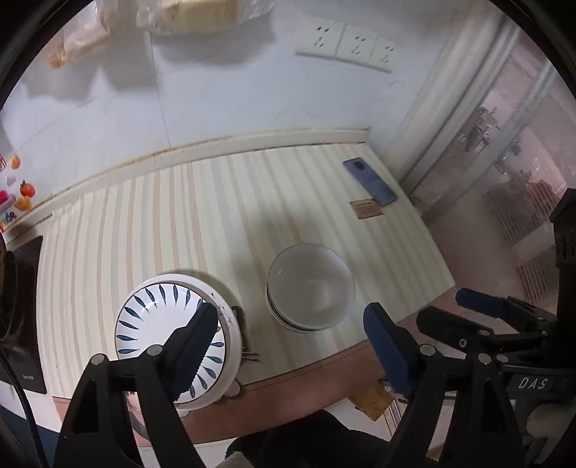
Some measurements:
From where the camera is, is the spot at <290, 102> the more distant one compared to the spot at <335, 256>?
Yes.

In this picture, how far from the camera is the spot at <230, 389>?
0.275m.

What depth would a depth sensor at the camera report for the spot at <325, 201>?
0.469m.

